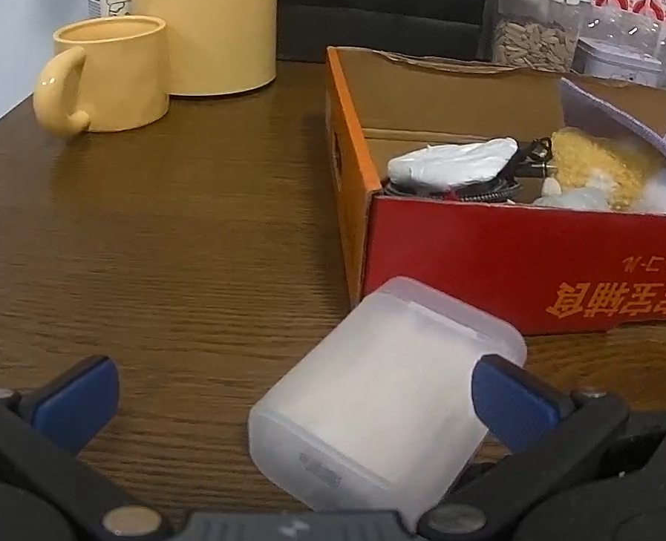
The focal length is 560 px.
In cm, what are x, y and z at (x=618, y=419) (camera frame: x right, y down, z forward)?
(5.0, 2.7, 8.6)

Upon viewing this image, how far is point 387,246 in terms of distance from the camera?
0.209 metres

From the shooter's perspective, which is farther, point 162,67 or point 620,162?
point 162,67

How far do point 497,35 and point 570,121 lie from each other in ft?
0.948

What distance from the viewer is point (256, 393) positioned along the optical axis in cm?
21.4

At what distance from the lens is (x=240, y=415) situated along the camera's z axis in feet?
0.670

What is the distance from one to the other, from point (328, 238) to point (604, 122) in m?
0.192

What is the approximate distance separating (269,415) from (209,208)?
18.8 centimetres

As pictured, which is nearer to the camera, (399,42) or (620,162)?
(620,162)

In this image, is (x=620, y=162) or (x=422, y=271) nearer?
(x=422, y=271)

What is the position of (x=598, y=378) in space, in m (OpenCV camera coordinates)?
(0.121, 0.051, 0.229)

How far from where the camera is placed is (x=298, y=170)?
1.210 feet

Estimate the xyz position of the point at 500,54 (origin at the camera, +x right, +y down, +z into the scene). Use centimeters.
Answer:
(19.5, -24.3, 58.0)

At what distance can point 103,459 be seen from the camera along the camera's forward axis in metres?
0.180

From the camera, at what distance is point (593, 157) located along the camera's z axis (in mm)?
313

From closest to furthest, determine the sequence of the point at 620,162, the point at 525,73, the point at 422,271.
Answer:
the point at 422,271 → the point at 620,162 → the point at 525,73

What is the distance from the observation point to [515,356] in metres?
0.184

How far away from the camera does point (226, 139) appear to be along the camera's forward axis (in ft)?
1.318

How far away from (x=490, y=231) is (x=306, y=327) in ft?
0.301

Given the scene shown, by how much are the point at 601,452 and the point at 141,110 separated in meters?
0.411

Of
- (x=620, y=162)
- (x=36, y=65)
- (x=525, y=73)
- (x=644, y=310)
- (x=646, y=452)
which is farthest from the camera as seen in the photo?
(x=36, y=65)

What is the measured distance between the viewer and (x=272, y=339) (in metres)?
0.239

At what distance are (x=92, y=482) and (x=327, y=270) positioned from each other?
219 millimetres
